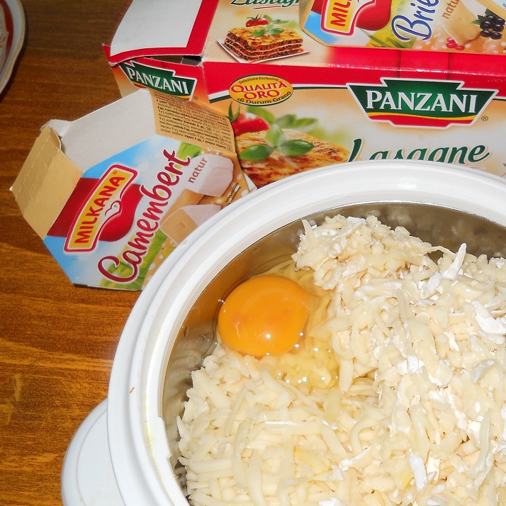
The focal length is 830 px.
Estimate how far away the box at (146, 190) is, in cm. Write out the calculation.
Endpoints: (60, 267), (227, 119)
True size ≈ 9.9 cm
Size in the image = √((227 - 60)² + (267 - 119)²) = 223 px
Depth = focal length × true size / size in the image = 830 × 9.9 / 223 = 36.8 cm
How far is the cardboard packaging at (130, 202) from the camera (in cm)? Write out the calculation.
Endpoints: (61, 268), (228, 119)
True size ≈ 10.0 cm
Size in the image = √((228 - 61)² + (268 - 119)²) = 224 px
Depth = focal length × true size / size in the image = 830 × 10.0 / 224 = 37.1 cm
